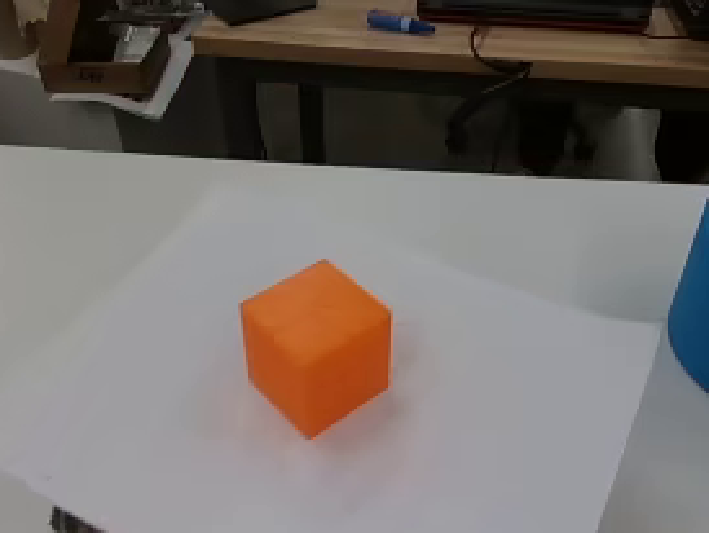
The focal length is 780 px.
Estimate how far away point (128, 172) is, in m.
0.758
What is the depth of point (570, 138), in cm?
238.7
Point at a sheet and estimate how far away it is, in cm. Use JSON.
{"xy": [487, 467], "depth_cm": 35.3}
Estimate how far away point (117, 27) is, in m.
1.623
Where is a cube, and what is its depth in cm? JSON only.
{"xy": [319, 348], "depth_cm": 33.9}
